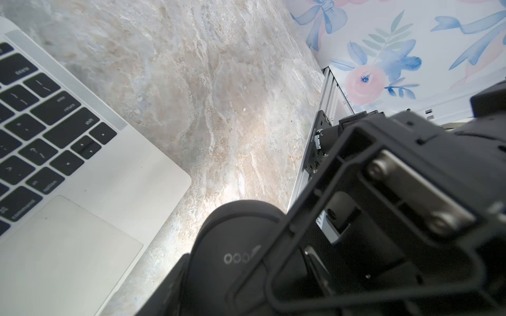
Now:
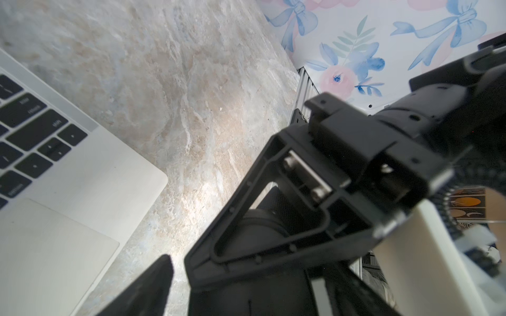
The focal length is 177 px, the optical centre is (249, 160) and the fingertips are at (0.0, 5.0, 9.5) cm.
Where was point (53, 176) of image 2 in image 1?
[83, 174]
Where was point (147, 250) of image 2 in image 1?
[169, 252]
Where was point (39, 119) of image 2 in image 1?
[74, 117]
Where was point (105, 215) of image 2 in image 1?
[131, 214]
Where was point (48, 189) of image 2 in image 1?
[79, 186]
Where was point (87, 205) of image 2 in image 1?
[114, 204]
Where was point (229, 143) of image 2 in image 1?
[252, 145]
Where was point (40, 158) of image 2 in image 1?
[73, 155]
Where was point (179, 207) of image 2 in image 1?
[201, 209]
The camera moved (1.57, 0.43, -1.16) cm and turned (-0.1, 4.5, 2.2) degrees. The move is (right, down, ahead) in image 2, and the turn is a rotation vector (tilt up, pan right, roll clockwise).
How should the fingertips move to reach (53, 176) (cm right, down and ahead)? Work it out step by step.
In image 1: (83, 174)
Lens distortion: small
Corrected for the turn = (83, 174) rotated by (0.1, -4.5, -2.2) degrees = (56, 182)
Shift in y = 182 - 176 = 6 px, too small to triangulate
Depth ~ 16.5 cm
Right of the camera = (x - centre x) * depth / focal length = (53 - 249) * 16.5 / 177 = -18.3 cm
Down from the camera = (y - centre y) * depth / focal length = (176 - 160) * 16.5 / 177 = 1.5 cm
From the fingertips = (right, down, depth) - fingertips = (-18.3, 1.5, 16.5) - (0.0, 5.0, 9.5) = (-18.3, -3.5, 7.0) cm
Between the fingers? no
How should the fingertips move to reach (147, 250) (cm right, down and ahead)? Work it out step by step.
In image 1: (169, 252)
Lens distortion: small
Corrected for the turn = (169, 252) rotated by (0.1, -4.5, -2.2) degrees = (155, 259)
Shift in y = 259 - 250 = 9 px, too small to triangulate
Depth ~ 21.1 cm
Right of the camera ~ -12.1 cm
Down from the camera ~ 10.0 cm
From the fingertips = (right, down, depth) - fingertips = (-12.1, 10.0, 21.1) - (0.0, 5.0, 9.5) = (-12.1, 5.0, 11.6) cm
Between the fingers? no
